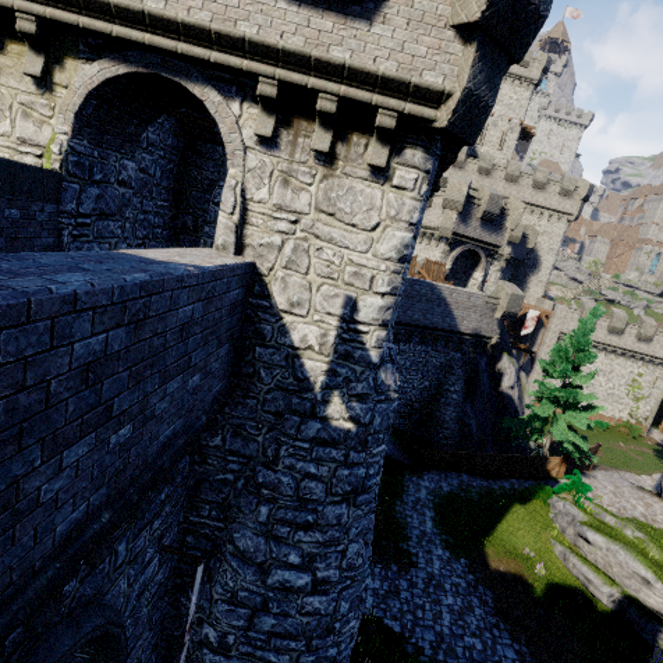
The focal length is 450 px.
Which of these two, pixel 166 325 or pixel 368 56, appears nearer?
pixel 166 325

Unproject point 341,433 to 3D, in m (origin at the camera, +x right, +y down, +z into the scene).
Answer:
(0.23, 2.04, 8.74)

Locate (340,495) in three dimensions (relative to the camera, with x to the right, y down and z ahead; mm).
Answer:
(202, 3352, 8938)

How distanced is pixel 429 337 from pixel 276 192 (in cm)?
2043

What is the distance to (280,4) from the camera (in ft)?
23.5

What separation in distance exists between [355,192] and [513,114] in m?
60.0

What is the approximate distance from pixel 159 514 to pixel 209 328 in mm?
3803

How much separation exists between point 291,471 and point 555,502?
687 inches

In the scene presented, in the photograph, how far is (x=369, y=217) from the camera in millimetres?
8060

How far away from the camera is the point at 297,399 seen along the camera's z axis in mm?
8865

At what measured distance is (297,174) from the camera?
317 inches

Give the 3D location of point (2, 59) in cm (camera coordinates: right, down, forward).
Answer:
(-560, -463, 825)

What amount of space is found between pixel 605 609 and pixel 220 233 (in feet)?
65.4

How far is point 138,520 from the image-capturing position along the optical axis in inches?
281

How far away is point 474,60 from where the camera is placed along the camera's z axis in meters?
6.87

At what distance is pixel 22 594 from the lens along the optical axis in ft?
12.1

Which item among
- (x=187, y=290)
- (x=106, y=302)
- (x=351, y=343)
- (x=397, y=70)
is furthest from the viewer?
(x=351, y=343)

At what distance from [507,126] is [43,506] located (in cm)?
6568

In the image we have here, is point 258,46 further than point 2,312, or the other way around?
point 258,46

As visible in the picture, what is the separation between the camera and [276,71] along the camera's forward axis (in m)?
7.40

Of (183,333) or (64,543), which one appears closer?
(64,543)

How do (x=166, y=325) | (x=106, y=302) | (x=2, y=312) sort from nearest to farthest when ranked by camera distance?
1. (x=2, y=312)
2. (x=106, y=302)
3. (x=166, y=325)

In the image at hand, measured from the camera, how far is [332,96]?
7.41 meters
